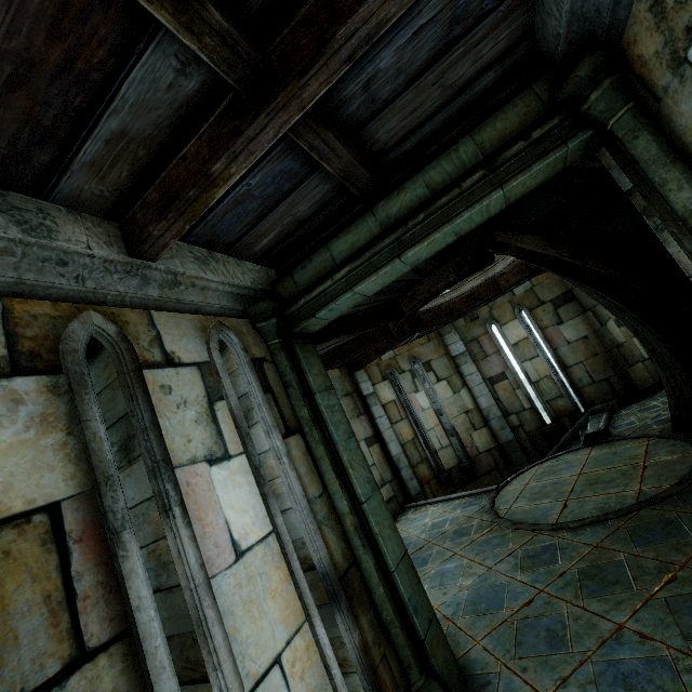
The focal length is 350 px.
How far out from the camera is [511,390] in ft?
34.8

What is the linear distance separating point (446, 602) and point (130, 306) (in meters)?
4.96

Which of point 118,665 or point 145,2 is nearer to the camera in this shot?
point 145,2

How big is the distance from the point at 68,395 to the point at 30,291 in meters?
0.62

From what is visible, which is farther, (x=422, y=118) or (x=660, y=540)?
(x=660, y=540)

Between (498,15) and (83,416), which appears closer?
(83,416)

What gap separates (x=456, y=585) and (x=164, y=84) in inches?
234

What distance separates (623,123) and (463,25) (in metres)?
1.19

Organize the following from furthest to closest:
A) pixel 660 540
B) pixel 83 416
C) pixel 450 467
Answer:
pixel 450 467 > pixel 660 540 > pixel 83 416

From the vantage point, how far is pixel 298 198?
2939 mm

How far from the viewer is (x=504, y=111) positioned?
8.41 ft

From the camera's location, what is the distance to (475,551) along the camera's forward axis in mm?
5340

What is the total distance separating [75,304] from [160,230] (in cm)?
67

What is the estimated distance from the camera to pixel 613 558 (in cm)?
384

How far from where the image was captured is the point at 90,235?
84.7 inches

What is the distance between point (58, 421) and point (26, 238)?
3.25 feet

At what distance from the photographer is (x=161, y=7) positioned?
4.27 ft

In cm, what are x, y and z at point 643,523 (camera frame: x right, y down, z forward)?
(359, 214, 417)

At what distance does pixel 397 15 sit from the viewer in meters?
1.61

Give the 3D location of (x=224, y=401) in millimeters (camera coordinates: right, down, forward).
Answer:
(-916, 419, 2605)

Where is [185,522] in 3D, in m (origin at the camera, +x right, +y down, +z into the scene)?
(-0.89, 0.98, 1.92)

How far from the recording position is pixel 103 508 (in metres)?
1.66

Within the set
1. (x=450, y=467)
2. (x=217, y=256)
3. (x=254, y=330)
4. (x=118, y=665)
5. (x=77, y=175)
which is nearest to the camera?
(x=118, y=665)
